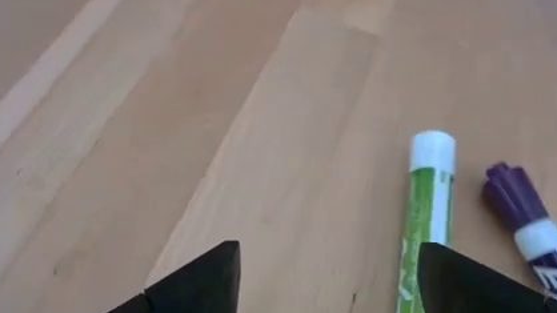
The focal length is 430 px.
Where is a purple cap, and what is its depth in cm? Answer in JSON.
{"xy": [511, 197], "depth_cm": 17.4}
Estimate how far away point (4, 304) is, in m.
0.15
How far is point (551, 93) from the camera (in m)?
0.22
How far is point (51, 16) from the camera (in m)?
0.21
